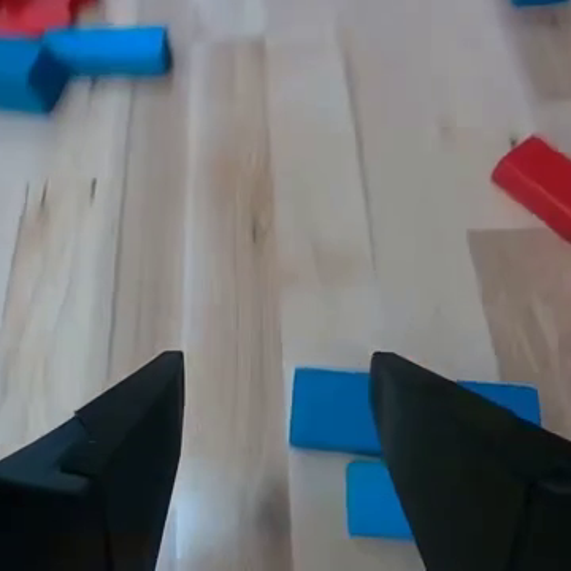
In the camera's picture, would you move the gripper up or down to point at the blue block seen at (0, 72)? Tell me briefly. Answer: I'd say up.
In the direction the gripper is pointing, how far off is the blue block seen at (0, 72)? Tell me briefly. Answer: Approximately 7.9 in.
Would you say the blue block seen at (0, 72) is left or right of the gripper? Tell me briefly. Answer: Pretty sure it's left.
